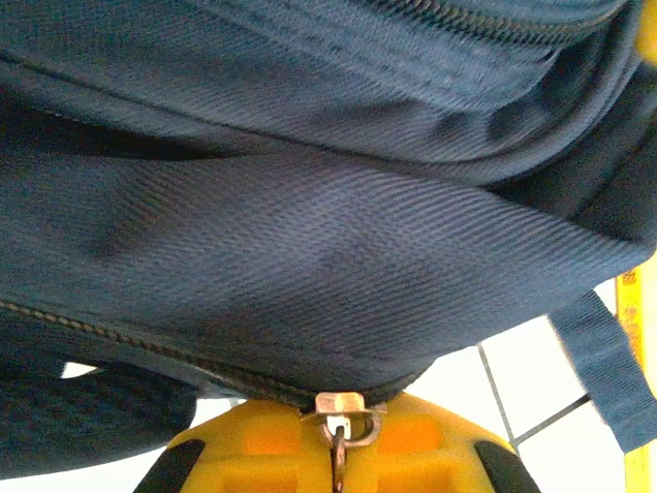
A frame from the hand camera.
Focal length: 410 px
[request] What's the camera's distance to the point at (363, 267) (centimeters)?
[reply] 7.9 centimeters
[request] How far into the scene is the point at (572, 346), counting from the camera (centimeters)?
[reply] 18.3 centimeters
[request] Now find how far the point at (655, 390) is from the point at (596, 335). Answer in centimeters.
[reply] 4.5 centimeters
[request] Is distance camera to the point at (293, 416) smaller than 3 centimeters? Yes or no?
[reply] no
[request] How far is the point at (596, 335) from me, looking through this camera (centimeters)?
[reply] 18.6 centimeters
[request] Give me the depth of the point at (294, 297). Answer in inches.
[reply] 3.1 inches
